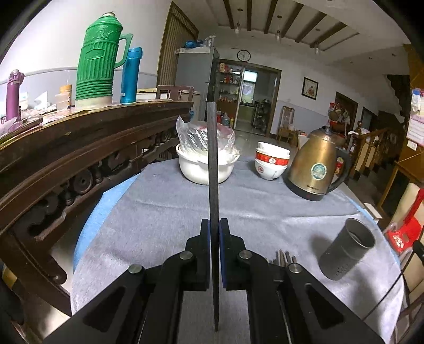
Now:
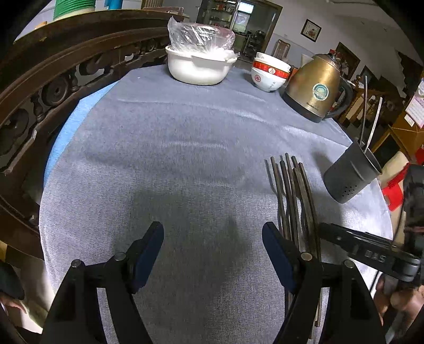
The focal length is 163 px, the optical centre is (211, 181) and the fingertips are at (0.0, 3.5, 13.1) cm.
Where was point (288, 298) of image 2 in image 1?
out of view
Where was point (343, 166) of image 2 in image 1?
[335, 250]
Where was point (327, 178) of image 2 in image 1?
[323, 260]
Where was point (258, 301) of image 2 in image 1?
out of view
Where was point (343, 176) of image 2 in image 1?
[335, 258]
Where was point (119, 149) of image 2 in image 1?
[139, 250]
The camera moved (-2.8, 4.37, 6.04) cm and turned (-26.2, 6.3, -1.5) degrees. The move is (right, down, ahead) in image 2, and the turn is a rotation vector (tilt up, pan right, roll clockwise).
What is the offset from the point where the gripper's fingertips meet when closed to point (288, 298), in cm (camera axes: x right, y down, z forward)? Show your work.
In image 1: out of view, so can't triangulate
Estimated depth ~ 12.7 cm
Right of the camera ~ 8.3 cm
Down from the camera ~ 12.7 cm
From the fingertips = (right, down, depth) - fingertips = (8.3, 12.7, 12.7) - (0.0, 3.5, 13.1) = (8.3, 9.2, -0.4) cm
Between the fingers? no
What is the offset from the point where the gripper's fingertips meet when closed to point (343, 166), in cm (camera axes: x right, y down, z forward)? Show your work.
In image 1: (335, 250)
Lens distortion: too large to triangulate
Estimated depth ~ 20.5 cm
Right of the camera ~ 22.0 cm
Down from the camera ~ -2.5 cm
From the fingertips = (right, down, depth) - fingertips = (22.0, -2.5, 20.5) - (0.0, 3.5, 13.1) = (22.0, -6.0, 7.4) cm
Between the fingers? no
